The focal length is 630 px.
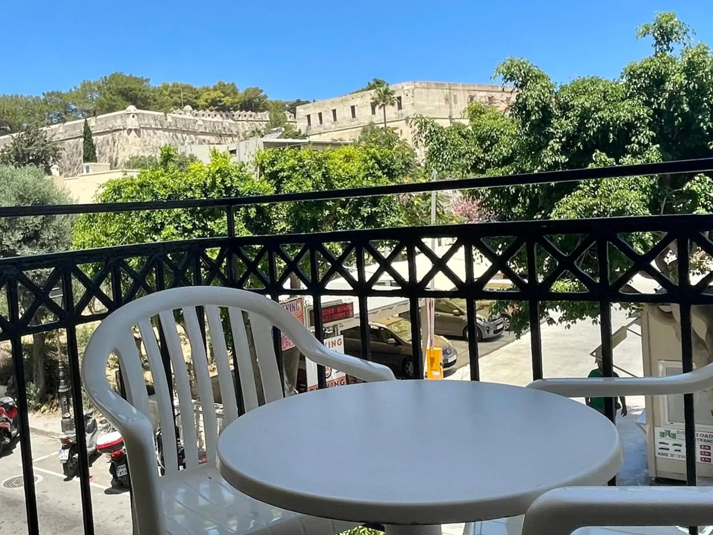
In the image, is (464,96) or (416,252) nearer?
(416,252)

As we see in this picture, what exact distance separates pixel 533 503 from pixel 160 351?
104 centimetres

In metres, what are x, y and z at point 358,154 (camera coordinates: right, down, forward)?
(0.04, -2.61, 14.61)

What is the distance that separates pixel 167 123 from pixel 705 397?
32.3 metres

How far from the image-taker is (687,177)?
24.0ft

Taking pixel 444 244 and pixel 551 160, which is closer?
pixel 444 244

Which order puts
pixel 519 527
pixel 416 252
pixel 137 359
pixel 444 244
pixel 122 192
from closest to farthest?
pixel 519 527 → pixel 137 359 → pixel 416 252 → pixel 444 244 → pixel 122 192

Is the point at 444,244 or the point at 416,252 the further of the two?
the point at 444,244

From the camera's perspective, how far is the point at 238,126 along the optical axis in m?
40.0

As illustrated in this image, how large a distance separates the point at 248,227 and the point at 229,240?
933 cm

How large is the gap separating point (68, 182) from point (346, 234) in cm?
2403

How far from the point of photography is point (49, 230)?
49.4 feet

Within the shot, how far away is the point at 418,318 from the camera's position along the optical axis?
1.60 meters

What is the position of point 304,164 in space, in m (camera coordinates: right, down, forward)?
(-1.06, -2.09, 12.87)

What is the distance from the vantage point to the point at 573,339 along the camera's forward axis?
45.1 feet

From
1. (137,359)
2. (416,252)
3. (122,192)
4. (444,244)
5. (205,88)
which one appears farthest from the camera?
(205,88)

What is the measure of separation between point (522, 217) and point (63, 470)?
7.75 m

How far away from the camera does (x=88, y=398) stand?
104 centimetres

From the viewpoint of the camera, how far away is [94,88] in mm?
46784

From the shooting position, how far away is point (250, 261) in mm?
1904

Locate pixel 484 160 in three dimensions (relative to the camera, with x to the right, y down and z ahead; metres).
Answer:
(1.91, -1.59, 9.57)

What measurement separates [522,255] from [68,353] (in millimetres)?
4699

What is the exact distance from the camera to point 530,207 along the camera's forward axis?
812cm
